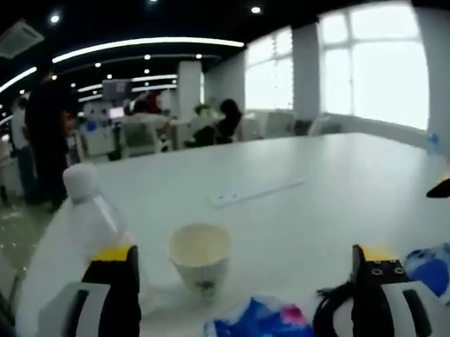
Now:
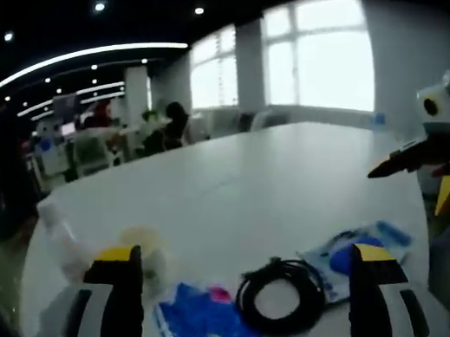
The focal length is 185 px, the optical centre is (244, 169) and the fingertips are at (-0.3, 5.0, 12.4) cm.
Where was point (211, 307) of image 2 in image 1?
[283, 329]
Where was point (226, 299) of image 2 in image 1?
[300, 320]
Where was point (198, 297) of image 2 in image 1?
[268, 317]
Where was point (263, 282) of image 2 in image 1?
[340, 301]
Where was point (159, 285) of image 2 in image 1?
[213, 296]
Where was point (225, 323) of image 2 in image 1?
out of view
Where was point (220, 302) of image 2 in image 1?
[293, 324]
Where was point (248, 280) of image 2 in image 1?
[327, 298]
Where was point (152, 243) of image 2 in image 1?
[216, 247]
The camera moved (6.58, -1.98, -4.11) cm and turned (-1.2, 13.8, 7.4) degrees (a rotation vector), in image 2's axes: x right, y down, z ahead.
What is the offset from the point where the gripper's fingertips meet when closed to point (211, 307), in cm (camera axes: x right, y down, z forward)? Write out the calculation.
Match in image 1: (283, 329)
Lens distortion: too large to triangulate
Estimated depth: about 17.8 cm
Right of the camera: about -4.0 cm
Down from the camera: about 17.0 cm
Offset = (right, down, depth) - fingertips = (-4.0, 17.0, 17.8) - (-0.3, 5.0, 12.4) = (-3.7, 12.0, 5.4) cm
Between the fingers? no
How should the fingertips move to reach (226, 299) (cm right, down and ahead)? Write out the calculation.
Match in image 1: (300, 320)
Lens distortion: too large to triangulate
Estimated depth: about 19.5 cm
Right of the camera: about -2.3 cm
Down from the camera: about 16.9 cm
Offset = (right, down, depth) - fingertips = (-2.3, 16.9, 19.5) - (-0.3, 5.0, 12.4) = (-2.0, 11.9, 7.1) cm
Between the fingers? no
